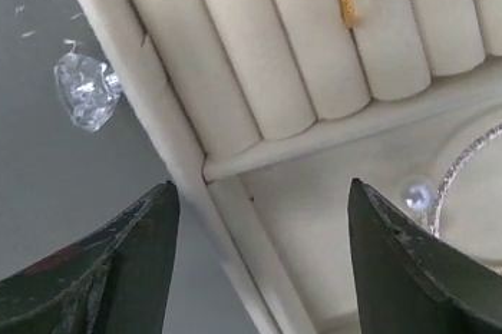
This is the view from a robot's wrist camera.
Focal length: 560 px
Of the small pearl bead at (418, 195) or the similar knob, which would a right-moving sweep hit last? the small pearl bead
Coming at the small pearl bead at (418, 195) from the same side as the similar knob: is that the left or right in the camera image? left
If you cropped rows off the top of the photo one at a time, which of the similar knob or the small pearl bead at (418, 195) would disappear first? the similar knob
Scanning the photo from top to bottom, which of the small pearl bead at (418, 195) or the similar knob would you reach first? the similar knob
